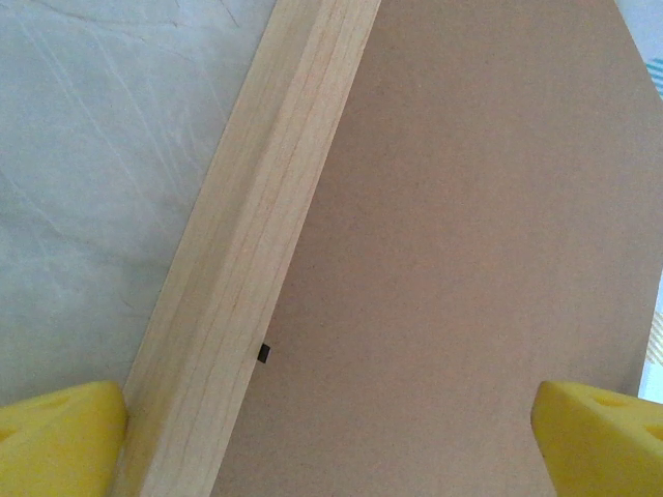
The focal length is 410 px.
Point (511, 169) — depth?
Options: 18 in | 8 in
8 in
Estimate the distance from the camera to point (88, 231).
Options: 4 in | 2 in
4 in
what depth is point (332, 202) at
Options: 6 in | 23 in | 11 in
6 in
Camera distance of point (189, 260)?
Options: 4 in | 7 in | 12 in
4 in
What depth would a depth sensor at the camera report for point (67, 454)? A rough figure will do.
3 in
Depth estimate for point (549, 220), please.
Options: 4 in | 6 in | 9 in
9 in
